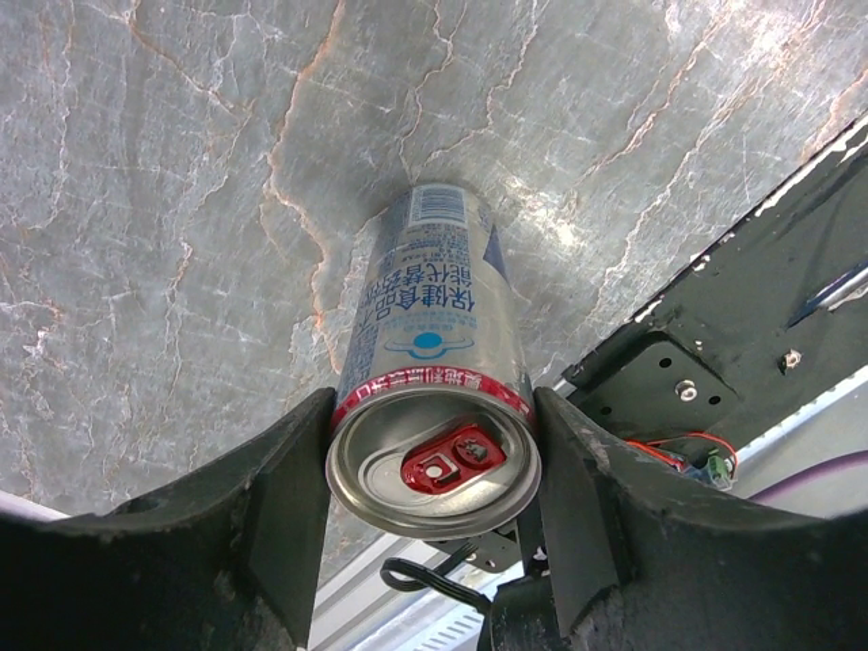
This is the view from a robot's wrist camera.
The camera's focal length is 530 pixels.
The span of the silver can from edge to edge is 4.5cm.
